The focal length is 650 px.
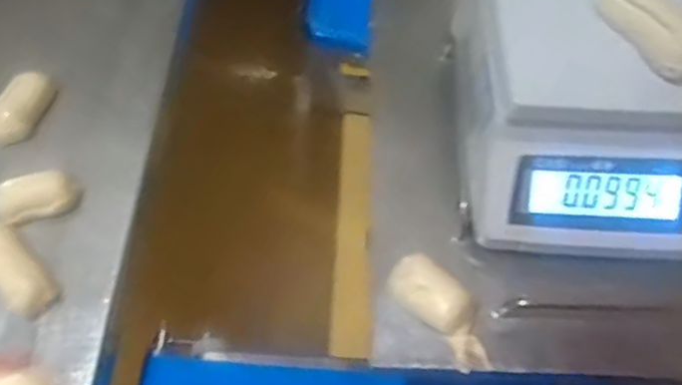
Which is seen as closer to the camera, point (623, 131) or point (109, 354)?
point (623, 131)

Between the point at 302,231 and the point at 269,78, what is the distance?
584 mm

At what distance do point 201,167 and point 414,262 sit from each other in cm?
122.4

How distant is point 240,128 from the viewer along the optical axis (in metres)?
1.691

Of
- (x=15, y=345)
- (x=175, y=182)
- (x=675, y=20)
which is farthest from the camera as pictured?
(x=175, y=182)

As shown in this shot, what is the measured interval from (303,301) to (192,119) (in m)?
0.566

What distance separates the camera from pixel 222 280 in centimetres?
171.9

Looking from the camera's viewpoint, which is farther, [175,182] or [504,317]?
[175,182]

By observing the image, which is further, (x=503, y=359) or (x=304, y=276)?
(x=304, y=276)

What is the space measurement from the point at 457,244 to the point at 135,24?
1.619 feet

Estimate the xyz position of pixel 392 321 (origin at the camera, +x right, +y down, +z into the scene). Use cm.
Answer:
(4.1, 10.4, 53.0)

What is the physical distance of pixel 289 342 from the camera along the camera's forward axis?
1.733 metres

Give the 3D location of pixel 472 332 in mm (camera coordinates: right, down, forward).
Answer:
(103, 111, 522)

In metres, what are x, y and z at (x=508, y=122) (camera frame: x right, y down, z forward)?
(0.126, -0.054, 0.500)

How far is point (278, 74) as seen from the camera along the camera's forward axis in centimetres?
207.3

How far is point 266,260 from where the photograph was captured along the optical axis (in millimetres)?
1746

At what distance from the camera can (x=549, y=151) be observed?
513 millimetres

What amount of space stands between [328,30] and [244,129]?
36.8 cm

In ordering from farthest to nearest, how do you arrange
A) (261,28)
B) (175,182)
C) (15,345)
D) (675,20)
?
(261,28) > (175,182) > (15,345) > (675,20)

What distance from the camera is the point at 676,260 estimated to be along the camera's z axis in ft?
1.745

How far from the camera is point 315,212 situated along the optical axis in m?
1.781

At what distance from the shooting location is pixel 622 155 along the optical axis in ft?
1.676

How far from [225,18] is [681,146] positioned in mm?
1605
